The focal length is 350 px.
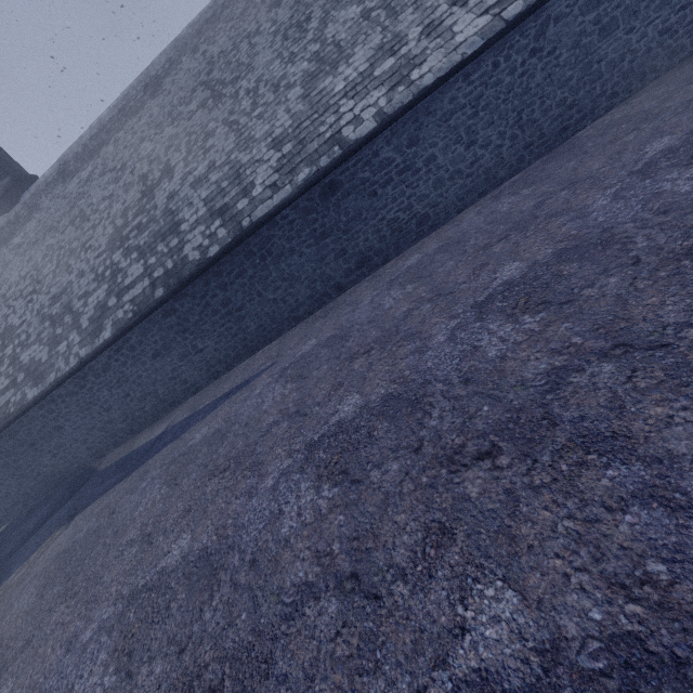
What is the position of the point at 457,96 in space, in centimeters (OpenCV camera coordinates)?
(253, -570, 791)

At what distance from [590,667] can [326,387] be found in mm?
4785

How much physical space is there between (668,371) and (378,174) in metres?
7.46

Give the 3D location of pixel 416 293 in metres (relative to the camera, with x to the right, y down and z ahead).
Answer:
(1.40, -1.06, 6.96)

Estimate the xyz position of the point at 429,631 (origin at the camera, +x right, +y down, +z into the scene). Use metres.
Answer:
(0.60, 2.07, 2.51)

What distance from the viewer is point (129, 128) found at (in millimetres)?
12414

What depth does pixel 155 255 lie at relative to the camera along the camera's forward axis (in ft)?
32.8

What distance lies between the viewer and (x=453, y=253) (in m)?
7.38

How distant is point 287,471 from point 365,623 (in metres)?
2.47

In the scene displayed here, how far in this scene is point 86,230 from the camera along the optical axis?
39.3 ft

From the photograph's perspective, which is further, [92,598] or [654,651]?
[92,598]

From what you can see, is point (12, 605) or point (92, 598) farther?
point (12, 605)

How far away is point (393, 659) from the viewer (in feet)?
8.25

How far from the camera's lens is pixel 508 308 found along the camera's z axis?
4.82 meters

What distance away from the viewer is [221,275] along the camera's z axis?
9508 mm

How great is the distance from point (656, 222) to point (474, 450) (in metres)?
3.78

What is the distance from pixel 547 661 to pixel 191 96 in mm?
14836

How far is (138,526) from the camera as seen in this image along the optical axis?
21.5 feet

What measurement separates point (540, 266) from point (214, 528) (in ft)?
20.1

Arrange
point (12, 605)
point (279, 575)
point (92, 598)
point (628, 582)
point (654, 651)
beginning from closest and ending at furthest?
1. point (654, 651)
2. point (628, 582)
3. point (279, 575)
4. point (92, 598)
5. point (12, 605)

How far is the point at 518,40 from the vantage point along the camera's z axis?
24.6 ft

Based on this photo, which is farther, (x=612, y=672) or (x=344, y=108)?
(x=344, y=108)

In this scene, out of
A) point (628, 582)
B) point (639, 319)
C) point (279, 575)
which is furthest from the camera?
point (279, 575)
